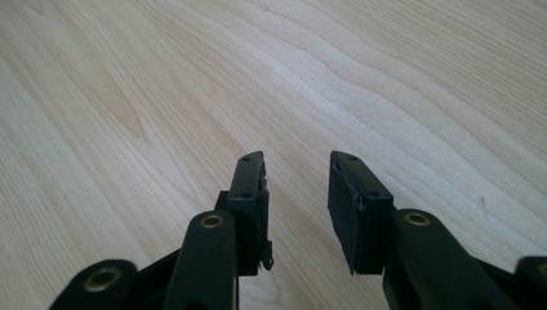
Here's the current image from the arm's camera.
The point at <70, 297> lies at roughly 50 mm from the camera.
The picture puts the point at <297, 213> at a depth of 144 mm.
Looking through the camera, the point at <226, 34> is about 183 mm away.
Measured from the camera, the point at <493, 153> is 140 mm away.
